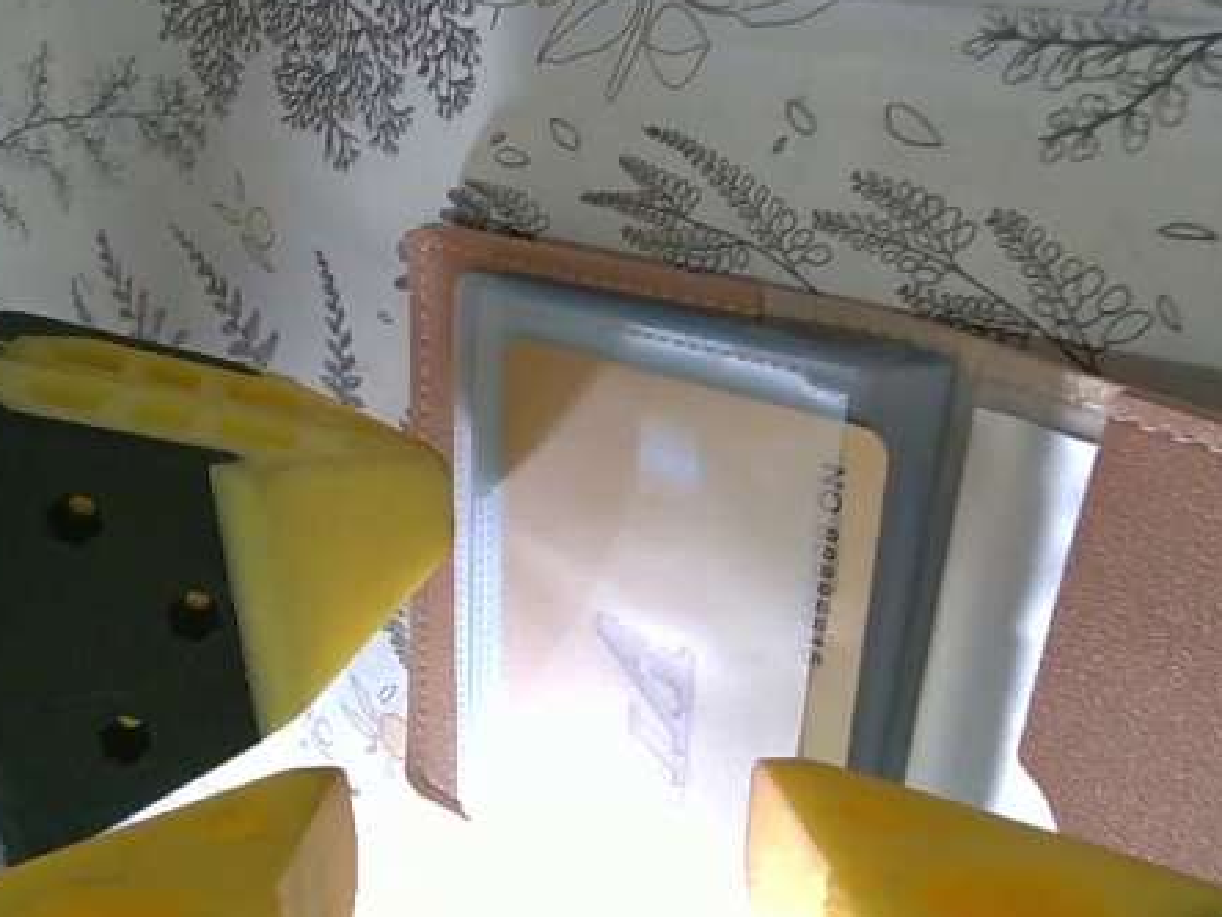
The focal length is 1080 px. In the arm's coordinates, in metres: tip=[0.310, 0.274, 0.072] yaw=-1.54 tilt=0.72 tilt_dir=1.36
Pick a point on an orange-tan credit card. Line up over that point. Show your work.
Orange-tan credit card: pixel (670, 571)
Spot straight below the gripper: (794, 624)
Gap right in the image: about -0.017 m
Gap up in the image: about 0.002 m
Image right, in the arm's axes = (cos(yaw), sin(yaw)) = (cos(-1.54), sin(-1.54)) = (0.031, -1.000)
Image up, in the arm's axes = (-sin(yaw), cos(yaw)) = (1.000, 0.031)
Move = gap right * image right + gap up * image up = -0.017 * (0.031, -1.000) + 0.002 * (1.000, 0.031) = (0.001, 0.017) m
Goal = tip + move = (0.310, 0.274) + (0.001, 0.017) = (0.311, 0.291) m
Length of the move = sqrt(0.001^2 + 0.017^2) = 0.017 m
Lined up already (within 0.02 m)? 0.017 < 0.02, so yes
